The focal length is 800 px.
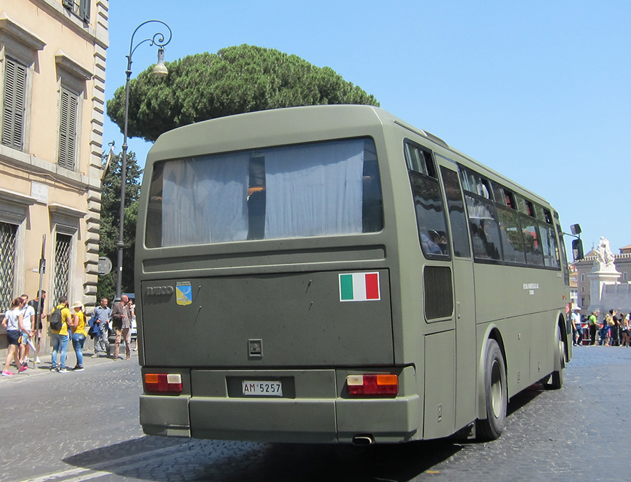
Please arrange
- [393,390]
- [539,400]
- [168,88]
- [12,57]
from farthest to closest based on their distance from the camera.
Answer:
[168,88], [12,57], [539,400], [393,390]

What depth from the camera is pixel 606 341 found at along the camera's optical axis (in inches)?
1561

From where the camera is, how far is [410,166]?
6.49 metres

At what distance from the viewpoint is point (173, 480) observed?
652 centimetres

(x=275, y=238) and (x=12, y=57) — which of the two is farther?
(x=12, y=57)

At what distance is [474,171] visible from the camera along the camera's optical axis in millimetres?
8547

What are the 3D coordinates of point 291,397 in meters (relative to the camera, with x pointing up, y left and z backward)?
(-1.22, 0.18, -6.20)

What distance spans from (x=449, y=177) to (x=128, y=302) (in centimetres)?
1871

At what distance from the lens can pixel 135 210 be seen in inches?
1766

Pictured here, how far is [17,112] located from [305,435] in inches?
641

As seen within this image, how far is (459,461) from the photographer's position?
23.3 feet

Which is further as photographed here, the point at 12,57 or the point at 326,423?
the point at 12,57

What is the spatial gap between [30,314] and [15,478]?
10.7m

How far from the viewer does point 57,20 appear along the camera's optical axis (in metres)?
21.6

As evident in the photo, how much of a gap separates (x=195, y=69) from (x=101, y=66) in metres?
10.8

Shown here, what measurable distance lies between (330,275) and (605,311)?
56522mm

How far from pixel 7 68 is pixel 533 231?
13875mm

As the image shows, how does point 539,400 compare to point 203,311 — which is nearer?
point 203,311

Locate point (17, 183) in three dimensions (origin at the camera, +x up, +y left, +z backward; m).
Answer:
(1.42, 7.34, -19.68)

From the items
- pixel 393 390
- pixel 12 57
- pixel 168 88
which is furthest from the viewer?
pixel 168 88

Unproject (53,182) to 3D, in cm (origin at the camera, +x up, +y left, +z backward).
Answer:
(156, 699, -2132)

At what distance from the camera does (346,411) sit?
5.98 metres

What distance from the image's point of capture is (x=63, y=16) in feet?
71.7
